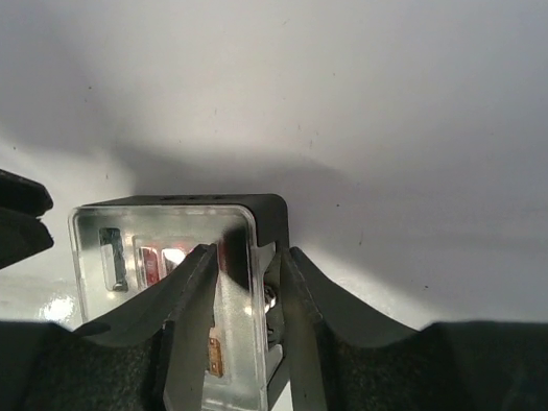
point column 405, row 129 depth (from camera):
0.152 meters
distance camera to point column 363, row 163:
0.160 meters
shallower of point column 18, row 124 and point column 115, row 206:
point column 115, row 206
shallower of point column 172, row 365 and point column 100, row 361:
point column 100, row 361
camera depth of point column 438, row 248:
0.155 meters
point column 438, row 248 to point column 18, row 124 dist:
0.228 meters
